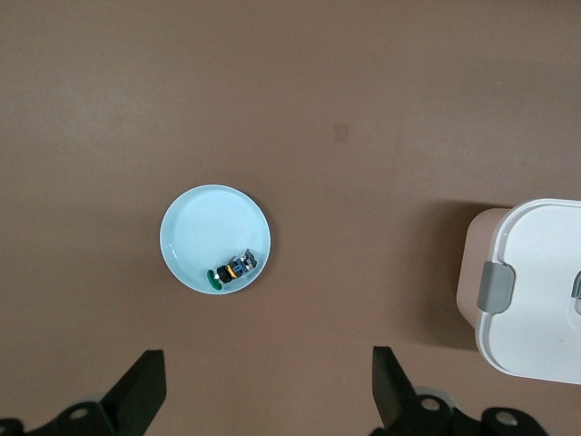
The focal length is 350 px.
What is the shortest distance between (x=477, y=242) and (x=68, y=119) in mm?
678

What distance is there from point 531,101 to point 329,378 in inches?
22.57

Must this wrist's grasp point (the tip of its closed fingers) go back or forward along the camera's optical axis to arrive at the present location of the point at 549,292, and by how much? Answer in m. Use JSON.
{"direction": "forward", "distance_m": 0.270}

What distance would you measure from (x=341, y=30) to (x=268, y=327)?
50.7 cm

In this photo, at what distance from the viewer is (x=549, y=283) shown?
1.420 feet

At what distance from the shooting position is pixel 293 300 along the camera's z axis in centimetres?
61.1

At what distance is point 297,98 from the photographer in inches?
22.34

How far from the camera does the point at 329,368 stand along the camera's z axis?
2.049ft

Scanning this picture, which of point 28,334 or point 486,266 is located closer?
point 486,266

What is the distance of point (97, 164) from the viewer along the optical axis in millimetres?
591

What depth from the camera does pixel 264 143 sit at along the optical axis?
1.897 ft

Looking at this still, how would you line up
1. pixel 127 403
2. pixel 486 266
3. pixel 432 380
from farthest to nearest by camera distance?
pixel 432 380 > pixel 486 266 > pixel 127 403

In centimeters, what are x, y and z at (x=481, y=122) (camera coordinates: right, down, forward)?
(30.4, -16.1, 56.4)

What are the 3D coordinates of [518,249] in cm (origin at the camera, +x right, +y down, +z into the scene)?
(27.7, 3.4, 42.9)

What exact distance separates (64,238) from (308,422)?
1.787 feet

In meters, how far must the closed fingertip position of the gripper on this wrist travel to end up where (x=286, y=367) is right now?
0.503

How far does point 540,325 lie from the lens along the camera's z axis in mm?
440

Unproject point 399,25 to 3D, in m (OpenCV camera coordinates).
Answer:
(0.167, -0.308, 0.548)

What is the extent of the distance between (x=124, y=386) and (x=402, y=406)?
0.092 m

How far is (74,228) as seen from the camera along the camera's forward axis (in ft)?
1.988

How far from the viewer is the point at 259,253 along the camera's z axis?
599mm

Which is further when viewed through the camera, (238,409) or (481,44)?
(238,409)

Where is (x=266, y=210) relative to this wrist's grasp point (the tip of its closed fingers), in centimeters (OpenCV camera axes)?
(-3.5, -8.2, 42.8)

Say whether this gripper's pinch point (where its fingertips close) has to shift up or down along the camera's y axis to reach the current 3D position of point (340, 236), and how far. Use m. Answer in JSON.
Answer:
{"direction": "up", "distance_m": 0.038}

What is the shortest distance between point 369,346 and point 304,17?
0.557 metres

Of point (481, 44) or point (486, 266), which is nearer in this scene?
point (486, 266)

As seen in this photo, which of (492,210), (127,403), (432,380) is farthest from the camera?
(432,380)
